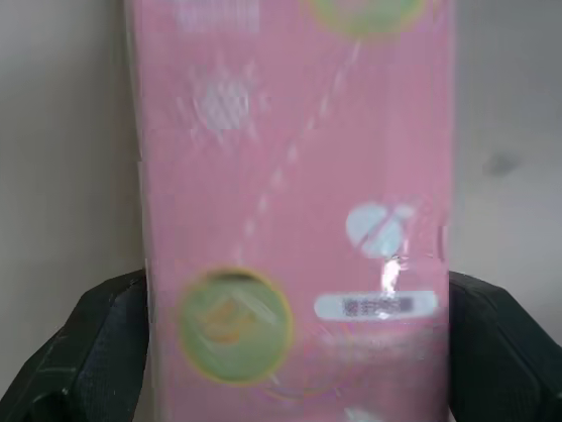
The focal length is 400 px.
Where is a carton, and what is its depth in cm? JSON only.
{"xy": [290, 150], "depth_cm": 7.2}
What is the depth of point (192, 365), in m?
0.076
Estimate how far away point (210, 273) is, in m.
0.075
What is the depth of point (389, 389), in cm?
7.6
